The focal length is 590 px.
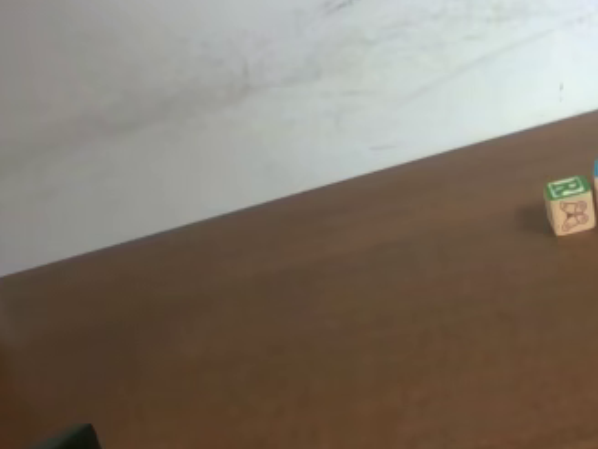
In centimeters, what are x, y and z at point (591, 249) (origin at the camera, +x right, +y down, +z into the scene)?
(20.1, 1.7, 38.2)

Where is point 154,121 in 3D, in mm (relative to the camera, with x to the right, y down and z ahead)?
(-144, -104, 637)

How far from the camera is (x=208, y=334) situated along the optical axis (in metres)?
0.474

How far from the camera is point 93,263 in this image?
0.685 metres

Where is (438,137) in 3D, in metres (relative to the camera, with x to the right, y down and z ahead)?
(0.145, -0.090, 0.603)

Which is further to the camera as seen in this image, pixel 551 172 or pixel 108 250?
pixel 108 250

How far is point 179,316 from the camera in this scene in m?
0.514

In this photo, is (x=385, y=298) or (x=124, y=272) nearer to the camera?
(x=385, y=298)

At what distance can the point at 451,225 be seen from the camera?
18.83 inches

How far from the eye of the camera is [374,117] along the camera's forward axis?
0.603 meters

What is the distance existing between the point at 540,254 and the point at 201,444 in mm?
257

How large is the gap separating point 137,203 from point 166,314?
19.8 cm

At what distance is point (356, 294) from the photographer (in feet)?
1.458

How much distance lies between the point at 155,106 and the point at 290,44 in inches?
6.01

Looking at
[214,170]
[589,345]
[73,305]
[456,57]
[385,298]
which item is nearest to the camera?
[589,345]

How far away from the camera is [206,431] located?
0.376 m

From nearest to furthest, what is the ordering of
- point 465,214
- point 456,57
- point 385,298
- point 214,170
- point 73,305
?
point 385,298 → point 465,214 → point 456,57 → point 73,305 → point 214,170

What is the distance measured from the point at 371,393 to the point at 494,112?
0.354 metres

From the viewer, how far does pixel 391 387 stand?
34.6 centimetres

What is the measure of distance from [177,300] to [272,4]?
283 millimetres

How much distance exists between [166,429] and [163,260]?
26.0cm

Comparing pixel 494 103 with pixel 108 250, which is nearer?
pixel 494 103

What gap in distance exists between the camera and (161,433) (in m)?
0.392
